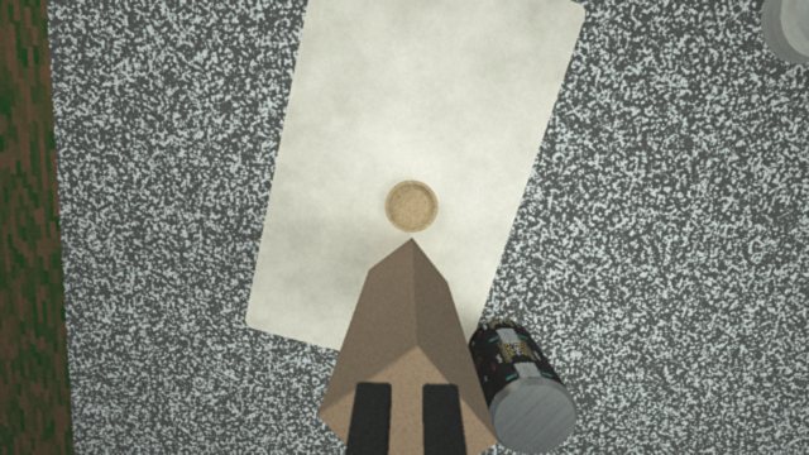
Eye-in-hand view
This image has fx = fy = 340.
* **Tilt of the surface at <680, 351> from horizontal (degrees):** 0 degrees
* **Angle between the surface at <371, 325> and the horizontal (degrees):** 90 degrees
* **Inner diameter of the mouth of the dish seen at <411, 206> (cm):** 4.7 cm
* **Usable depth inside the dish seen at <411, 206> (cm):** 0.6 cm
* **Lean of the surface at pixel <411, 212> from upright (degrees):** 90 degrees
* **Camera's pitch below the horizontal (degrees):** 78 degrees
